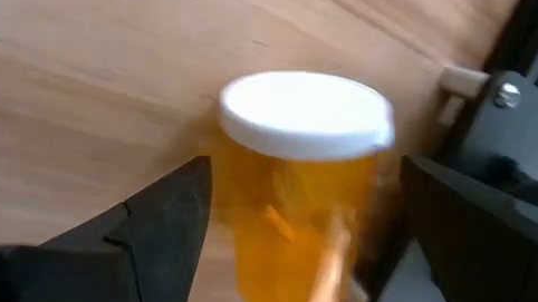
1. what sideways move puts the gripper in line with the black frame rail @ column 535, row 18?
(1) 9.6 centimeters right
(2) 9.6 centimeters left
1
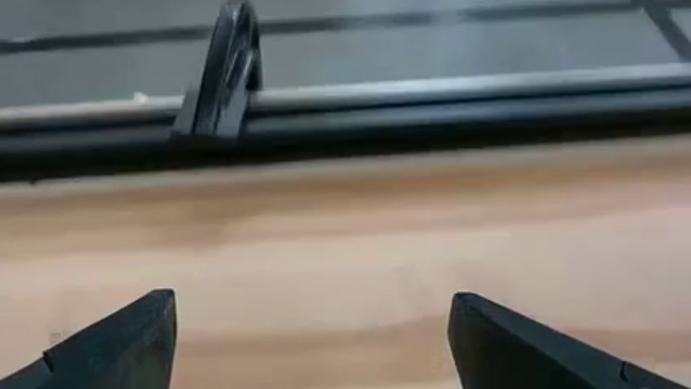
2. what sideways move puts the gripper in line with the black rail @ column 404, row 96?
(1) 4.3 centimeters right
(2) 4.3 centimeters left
1
